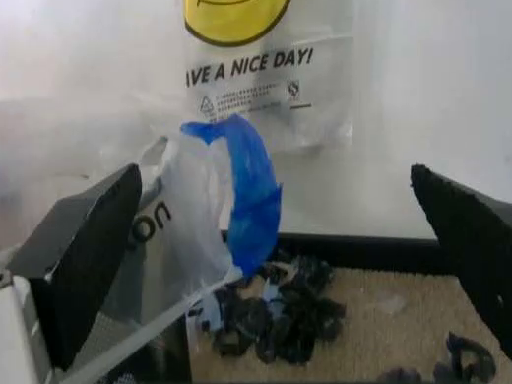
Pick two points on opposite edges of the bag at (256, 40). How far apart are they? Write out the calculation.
Physical size ≈ 22.0 cm
Edges: (184, 40), (351, 40)
Size in pixels = 351 - 184 = 167 px
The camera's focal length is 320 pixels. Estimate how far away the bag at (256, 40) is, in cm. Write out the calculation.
Distance from the camera = focal length * physical size / size in pixels = 320 * 22.0 / 167 = 42.2 cm
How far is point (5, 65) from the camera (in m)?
0.682
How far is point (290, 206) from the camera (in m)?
0.575
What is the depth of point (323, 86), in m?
0.447
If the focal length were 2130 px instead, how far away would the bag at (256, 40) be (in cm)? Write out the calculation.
Distance from the camera = focal length * physical size / size in pixels = 2130 * 22.0 / 167 = 280.6 cm
